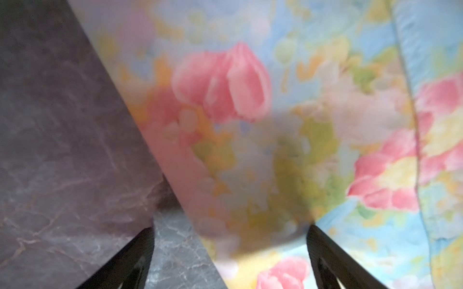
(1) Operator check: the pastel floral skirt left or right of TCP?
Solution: Right
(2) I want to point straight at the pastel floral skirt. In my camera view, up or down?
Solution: Up
